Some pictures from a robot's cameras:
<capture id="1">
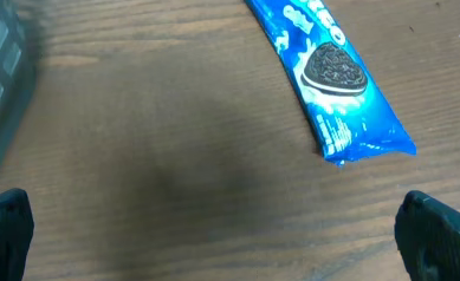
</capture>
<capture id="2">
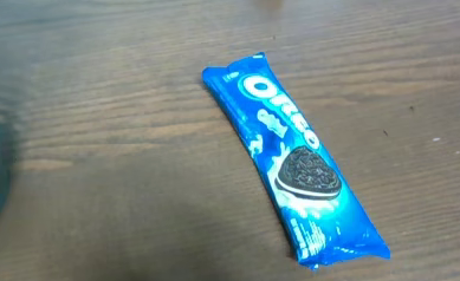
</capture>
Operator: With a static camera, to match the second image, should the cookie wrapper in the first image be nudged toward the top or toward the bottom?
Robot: Toward the bottom.
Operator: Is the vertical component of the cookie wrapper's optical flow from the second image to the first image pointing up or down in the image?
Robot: Up.
